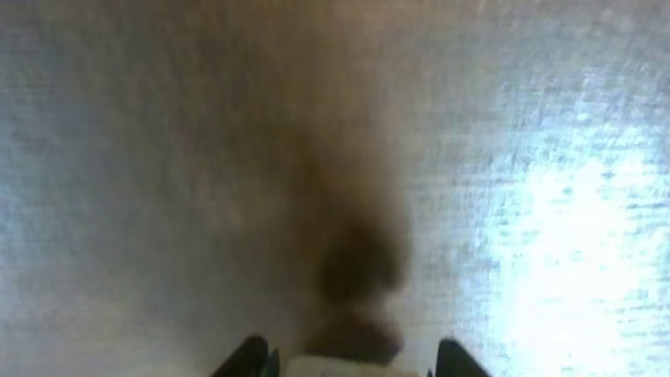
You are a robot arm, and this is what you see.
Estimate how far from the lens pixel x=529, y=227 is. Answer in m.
I'd estimate 0.097 m.
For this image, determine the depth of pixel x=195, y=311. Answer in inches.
4.2 in or so.
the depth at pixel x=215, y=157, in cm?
The camera is 8.9 cm from pixel x=215, y=157.
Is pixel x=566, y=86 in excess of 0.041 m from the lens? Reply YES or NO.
YES.
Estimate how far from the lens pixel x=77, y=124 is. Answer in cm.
It's roughly 8.5 cm from the lens.
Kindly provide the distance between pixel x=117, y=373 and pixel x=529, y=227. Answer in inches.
That's roughly 3.8 in.
